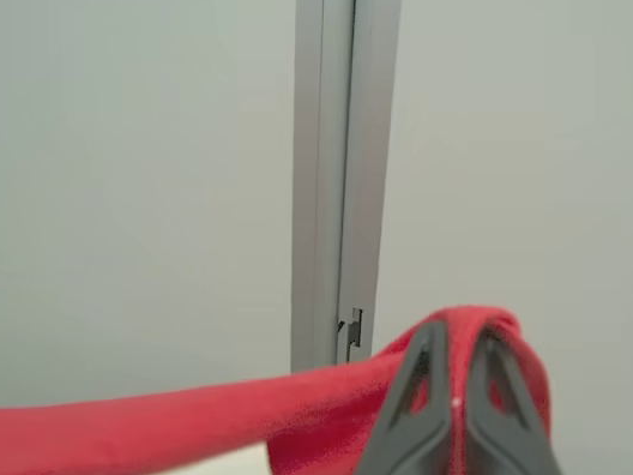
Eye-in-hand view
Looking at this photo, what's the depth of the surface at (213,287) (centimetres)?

51.3 cm.

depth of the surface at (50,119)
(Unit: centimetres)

51.9 cm.

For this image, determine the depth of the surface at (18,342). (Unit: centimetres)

59.4 cm.

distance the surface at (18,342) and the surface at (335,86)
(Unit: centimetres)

37.8 cm.

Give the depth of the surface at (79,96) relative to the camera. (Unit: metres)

0.506 m.

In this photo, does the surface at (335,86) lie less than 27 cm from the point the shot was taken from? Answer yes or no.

No.

